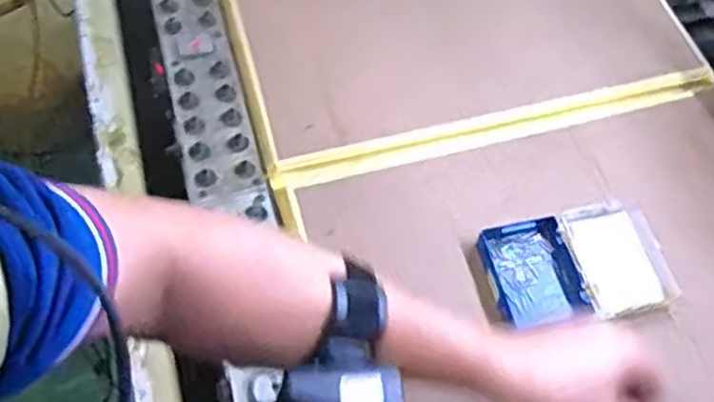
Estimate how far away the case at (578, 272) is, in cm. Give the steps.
Endpoints: (489, 289), (661, 249)
True size ≈ 16.9 cm
Size in the image = √((661 - 489)² + (289 - 249)²) = 177 px
Focal length ≈ 720 px
Depth = focal length × true size / size in the image = 720 × 16.9 / 177 = 68.7 cm
